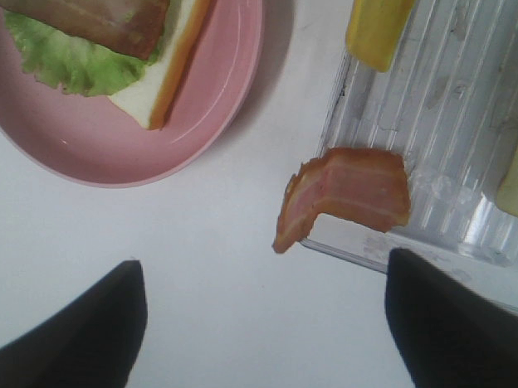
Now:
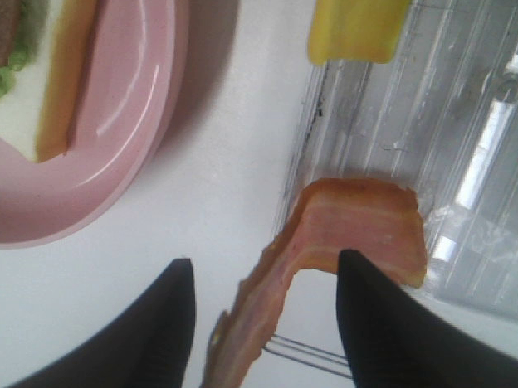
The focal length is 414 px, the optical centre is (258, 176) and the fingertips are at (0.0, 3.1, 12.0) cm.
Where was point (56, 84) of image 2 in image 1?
[170, 77]
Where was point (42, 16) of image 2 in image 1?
[171, 33]
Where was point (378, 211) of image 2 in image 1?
[377, 171]
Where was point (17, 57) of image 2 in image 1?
[152, 56]
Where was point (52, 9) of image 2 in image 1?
[178, 28]
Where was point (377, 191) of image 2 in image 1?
[377, 156]
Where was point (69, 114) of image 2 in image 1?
[169, 101]
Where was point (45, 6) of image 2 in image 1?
[174, 26]
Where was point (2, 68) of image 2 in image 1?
[143, 62]
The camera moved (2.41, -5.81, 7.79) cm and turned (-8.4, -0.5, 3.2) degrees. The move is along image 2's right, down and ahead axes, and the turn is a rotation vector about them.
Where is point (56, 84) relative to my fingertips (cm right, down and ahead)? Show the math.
Same point in image 1: (170, 77)
Lens distortion: small
Without the rotation = (170, 77) rotated by (8.4, 0.5, -3.2) degrees = (162, 16)
Parallax in x = 162 - 56 = 106 px
Pixels from centre = 162 - 258 = -96 px
Depth = (focal length * move right - pixels from centre * move ahead) / parallax = (414 * 2.41 - (-96) * 7.79) / 106 = (997.74 - (-747.84)) / 106 = 1745.58 / 106 = 16.5 cm
Right of the camera = (x - centre x) * depth / focal length = (56 - 258) * 16.5 / 414 = -8.1 cm
Down from the camera = (y - centre y) * depth / focal length = (84 - 176) * 16.5 / 414 = -3.7 cm
Offset = (right, down, depth) - fingertips = (-8.1, -3.7, 16.5) - (0.0, 3.1, 12.0) = (-8.1, -6.8, 4.5) cm
Between the fingers? no
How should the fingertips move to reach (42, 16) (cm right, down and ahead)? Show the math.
Same point in image 1: (171, 33)
Lens distortion: small
Without the rotation = (171, 33) rotated by (8.4, 0.5, -3.2) degrees = (159, -33)
Parallax in x = 159 - 42 = 117 px
Pixels from centre = 159 - 258 = -99 px
Depth = (focal length * move right - pixels from centre * move ahead) / parallax = (414 * 2.41 - (-99) * 7.79) / 117 = (997.74 - (-771.21)) / 117 = 1768.95 / 117 = 15.1 cm
Right of the camera = (x - centre x) * depth / focal length = (42 - 258) * 15.1 / 414 = -7.9 cm
Down from the camera = (y - centre y) * depth / focal length = (16 - 176) * 15.1 / 414 = -5.8 cm
Offset = (right, down, depth) - fingertips = (-7.9, -5.8, 15.1) - (0.0, 3.1, 12.0) = (-7.9, -8.9, 3.1) cm
Between the fingers? no
